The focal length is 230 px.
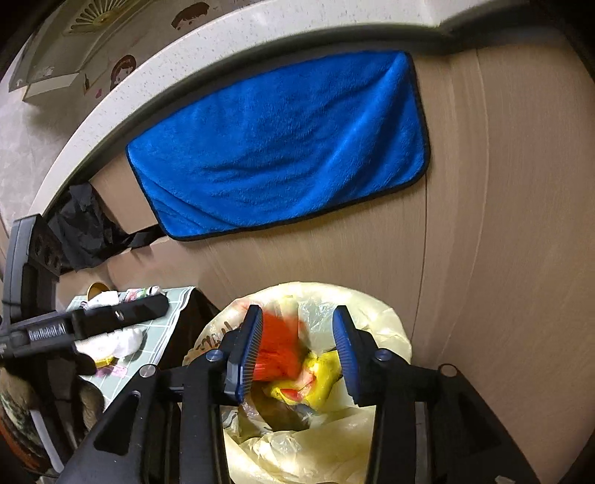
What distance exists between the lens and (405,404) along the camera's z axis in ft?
0.17

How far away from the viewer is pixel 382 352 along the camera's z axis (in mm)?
77

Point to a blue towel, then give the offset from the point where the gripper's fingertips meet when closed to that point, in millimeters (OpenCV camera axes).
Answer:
(282, 145), offset (-15, -146, 88)

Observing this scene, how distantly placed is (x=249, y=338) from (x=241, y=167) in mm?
198

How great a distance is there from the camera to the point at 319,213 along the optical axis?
258 millimetres

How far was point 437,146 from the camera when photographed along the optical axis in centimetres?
20.0

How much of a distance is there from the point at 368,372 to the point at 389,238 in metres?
0.24

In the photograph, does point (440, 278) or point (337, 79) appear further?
point (440, 278)

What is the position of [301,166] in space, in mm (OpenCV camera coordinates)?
(5, -91, 230)

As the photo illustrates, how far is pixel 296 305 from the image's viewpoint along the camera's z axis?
27.7 cm

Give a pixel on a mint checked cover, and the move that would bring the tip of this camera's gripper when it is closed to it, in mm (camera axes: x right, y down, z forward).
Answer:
[174,305], offset (-199, 49, 198)

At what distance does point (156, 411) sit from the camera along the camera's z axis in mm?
49

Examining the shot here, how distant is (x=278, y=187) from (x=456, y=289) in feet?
0.95

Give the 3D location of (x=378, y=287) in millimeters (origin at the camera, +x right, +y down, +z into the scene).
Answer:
(124, 53, 326)

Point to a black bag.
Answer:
(81,227)

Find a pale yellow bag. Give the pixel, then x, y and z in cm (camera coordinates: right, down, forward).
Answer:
(376, 319), at (7.8, 6.6, 20.9)

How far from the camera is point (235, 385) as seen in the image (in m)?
0.07

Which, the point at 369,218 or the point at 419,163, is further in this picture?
the point at 369,218

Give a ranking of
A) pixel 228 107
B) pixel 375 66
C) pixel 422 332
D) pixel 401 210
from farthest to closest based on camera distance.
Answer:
pixel 422 332 > pixel 401 210 > pixel 228 107 > pixel 375 66

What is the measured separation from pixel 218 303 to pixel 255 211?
206mm

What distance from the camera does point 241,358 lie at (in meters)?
0.08
